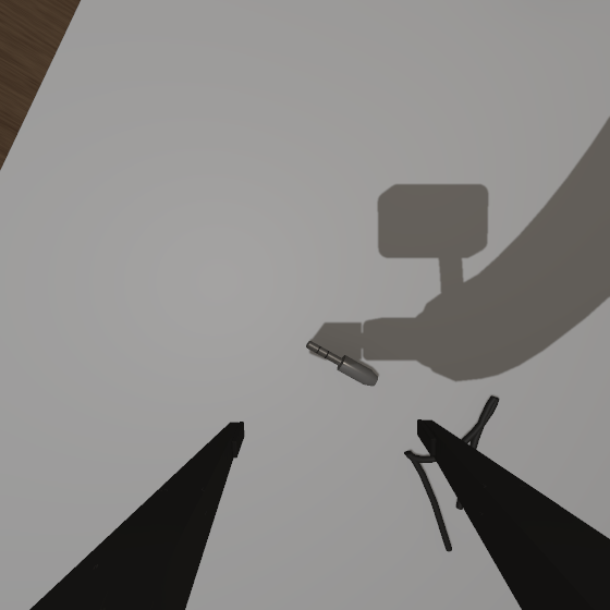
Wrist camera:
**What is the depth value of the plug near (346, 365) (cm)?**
26.2 centimeters

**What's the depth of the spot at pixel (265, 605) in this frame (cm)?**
30.5 centimeters

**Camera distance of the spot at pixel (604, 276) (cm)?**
26.3 centimeters

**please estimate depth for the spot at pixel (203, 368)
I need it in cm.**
27.7 centimeters

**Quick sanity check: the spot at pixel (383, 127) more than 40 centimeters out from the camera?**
No

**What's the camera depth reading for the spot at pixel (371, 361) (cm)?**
27.4 centimeters

